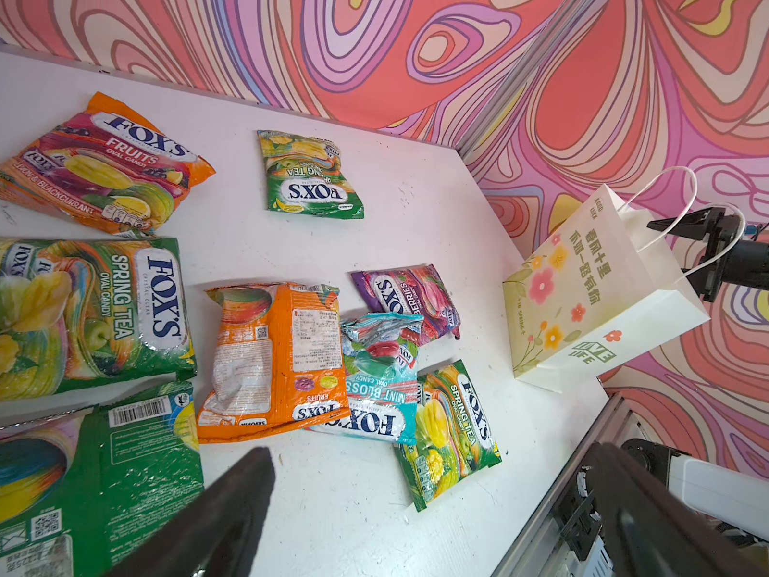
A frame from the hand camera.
TCP lateral offset to the white paper bag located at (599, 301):
24.8 cm right
axial distance tip to the orange packet located at (279, 367):
18.2 cm
distance from fingertips to the green snack packet located at (455, 447):
33.1 cm
